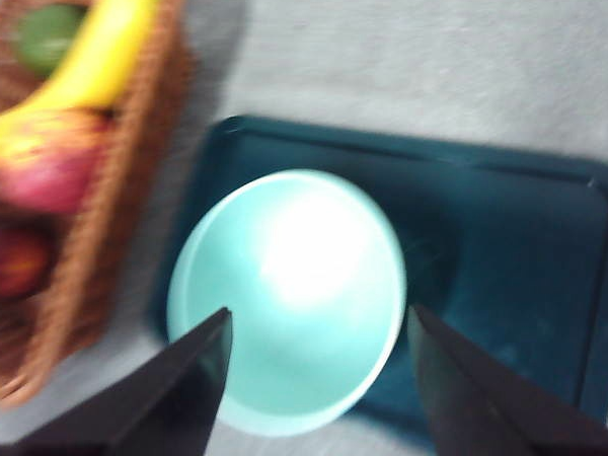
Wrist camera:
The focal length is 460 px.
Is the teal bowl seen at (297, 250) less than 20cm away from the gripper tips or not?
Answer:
Yes.
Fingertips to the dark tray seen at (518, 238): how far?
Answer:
About 16.0cm.
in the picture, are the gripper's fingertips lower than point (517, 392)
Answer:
No.
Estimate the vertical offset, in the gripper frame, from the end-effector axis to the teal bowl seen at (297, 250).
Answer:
Down: 5.2cm.
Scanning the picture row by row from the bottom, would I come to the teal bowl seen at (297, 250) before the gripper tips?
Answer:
No.
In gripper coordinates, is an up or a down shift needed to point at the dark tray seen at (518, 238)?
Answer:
Down.
